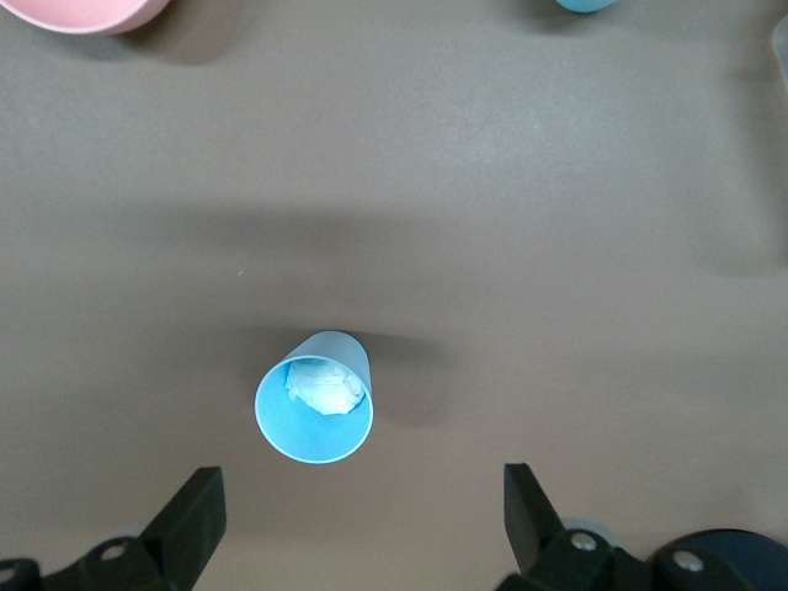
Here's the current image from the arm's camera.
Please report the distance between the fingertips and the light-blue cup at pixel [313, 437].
18.2 centimeters
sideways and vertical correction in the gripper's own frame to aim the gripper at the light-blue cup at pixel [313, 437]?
left 4.6 centimeters, down 5.9 centimeters
